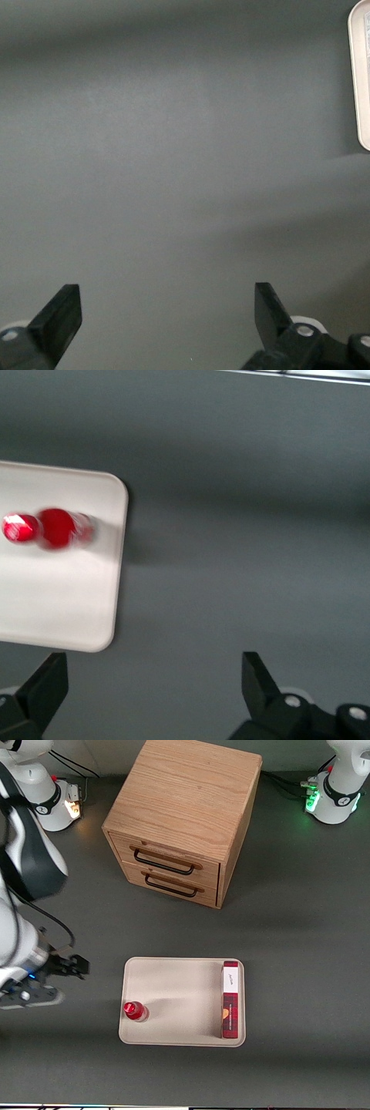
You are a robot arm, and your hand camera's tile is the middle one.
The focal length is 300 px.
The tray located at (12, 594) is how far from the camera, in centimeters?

43.7

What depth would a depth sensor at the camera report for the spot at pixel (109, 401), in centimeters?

42.8

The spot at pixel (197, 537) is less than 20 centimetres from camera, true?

No.

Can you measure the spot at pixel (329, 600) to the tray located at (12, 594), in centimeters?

48.6

